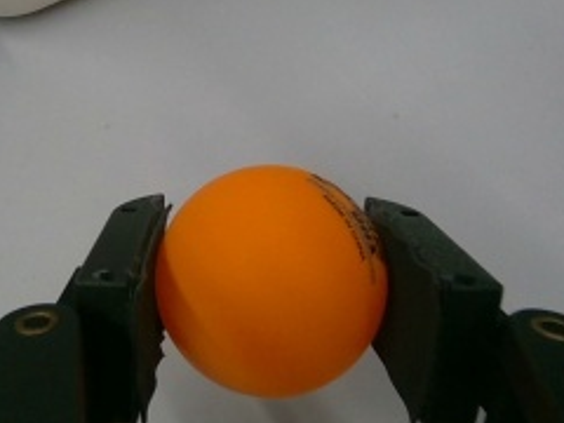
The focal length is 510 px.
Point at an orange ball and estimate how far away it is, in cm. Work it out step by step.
Position in the image: (271, 273)
Endpoints: (189, 200), (352, 363)
Size in the image = sqrt((352 - 189)^2 + (363 - 200)^2) = 231 px
True size: about 3.6 cm
Depth = focal length * true size / size in the image = 510 * 3.6 / 231 = 7.9 cm
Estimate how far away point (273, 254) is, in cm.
7.5
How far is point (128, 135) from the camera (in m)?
0.189
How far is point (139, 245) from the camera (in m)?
0.082
